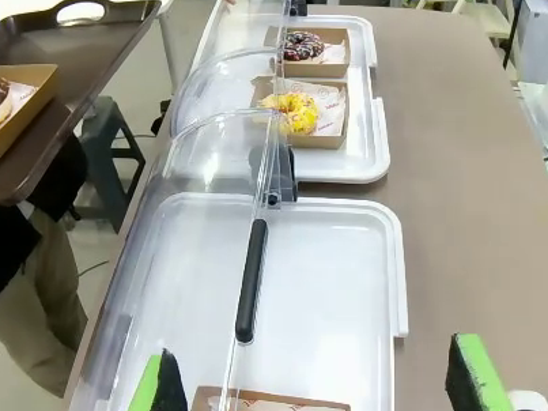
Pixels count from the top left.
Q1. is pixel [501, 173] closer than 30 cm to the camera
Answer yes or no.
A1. No

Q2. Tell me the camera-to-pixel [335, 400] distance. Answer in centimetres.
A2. 45.3 cm

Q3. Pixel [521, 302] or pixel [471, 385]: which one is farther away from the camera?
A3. Pixel [521, 302]

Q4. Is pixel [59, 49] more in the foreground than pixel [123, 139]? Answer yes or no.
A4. Yes

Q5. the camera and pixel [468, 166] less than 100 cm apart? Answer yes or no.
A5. Yes

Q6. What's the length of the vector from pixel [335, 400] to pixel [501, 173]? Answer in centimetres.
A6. 40.9 cm

